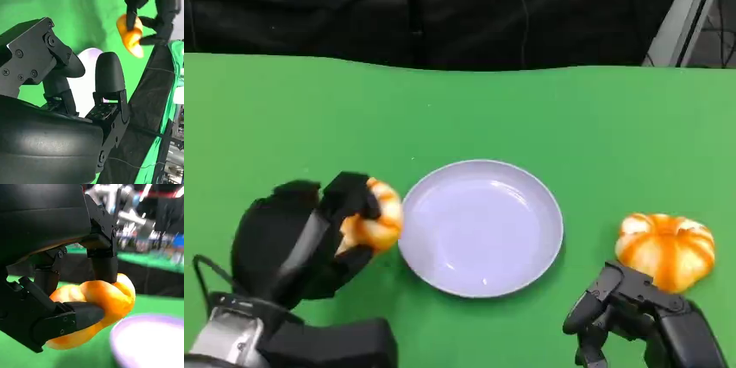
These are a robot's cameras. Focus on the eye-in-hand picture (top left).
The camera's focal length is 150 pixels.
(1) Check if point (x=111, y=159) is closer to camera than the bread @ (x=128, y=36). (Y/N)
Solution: N
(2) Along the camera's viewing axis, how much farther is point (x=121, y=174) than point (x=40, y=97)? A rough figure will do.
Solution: ~48 cm
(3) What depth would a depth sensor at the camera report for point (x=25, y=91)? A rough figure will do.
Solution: ~24 cm
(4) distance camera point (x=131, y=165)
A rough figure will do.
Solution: ~73 cm
